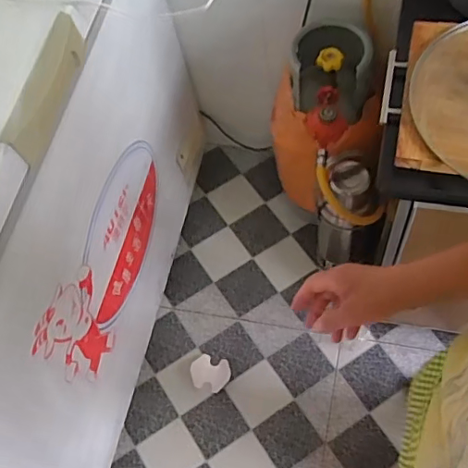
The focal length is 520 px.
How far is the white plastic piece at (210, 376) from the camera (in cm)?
145.2
